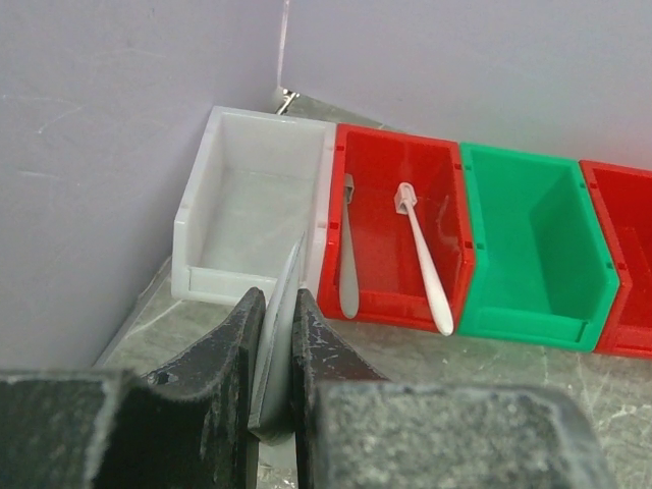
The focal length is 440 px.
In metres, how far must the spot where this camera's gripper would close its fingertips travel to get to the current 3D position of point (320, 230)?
0.21

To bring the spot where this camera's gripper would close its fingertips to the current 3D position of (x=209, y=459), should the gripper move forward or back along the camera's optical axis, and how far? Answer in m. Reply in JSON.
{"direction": "back", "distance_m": 0.097}

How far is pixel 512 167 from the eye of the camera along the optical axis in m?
0.44

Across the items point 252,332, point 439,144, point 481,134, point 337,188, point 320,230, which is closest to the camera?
point 252,332

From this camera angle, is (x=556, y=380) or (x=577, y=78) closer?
(x=556, y=380)

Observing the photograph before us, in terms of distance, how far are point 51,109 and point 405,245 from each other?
0.33 m

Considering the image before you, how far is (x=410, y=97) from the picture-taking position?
0.53m

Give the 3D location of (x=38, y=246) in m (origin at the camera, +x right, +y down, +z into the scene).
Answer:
(-0.176, 0.001, 0.257)

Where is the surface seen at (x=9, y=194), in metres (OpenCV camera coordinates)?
(-0.168, -0.027, 0.222)

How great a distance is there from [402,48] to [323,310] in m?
0.31

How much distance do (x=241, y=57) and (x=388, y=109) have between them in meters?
0.20

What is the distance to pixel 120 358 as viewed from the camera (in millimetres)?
348

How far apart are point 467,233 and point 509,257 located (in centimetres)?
11.7

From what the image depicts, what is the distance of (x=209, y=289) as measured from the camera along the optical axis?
35.6cm

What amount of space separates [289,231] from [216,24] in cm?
19.6

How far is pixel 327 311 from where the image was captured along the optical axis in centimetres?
36.2

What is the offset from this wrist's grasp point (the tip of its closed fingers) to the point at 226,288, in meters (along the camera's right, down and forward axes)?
(-0.066, 0.018, 0.208)

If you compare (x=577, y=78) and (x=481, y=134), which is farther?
(x=481, y=134)

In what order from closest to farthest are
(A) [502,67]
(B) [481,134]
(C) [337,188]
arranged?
(C) [337,188]
(A) [502,67]
(B) [481,134]

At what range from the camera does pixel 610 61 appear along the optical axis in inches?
16.79

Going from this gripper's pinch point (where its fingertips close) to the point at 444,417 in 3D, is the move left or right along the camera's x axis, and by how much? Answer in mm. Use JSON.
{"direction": "right", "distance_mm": 24}

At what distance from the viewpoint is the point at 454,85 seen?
0.50 m

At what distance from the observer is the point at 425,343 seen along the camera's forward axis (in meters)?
0.40

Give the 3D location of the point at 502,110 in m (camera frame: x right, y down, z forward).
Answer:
(0.194, -0.148, 0.497)

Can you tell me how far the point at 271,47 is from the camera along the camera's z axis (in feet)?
1.68

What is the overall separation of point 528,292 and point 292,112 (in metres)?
0.34

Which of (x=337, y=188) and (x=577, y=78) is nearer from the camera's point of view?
(x=337, y=188)
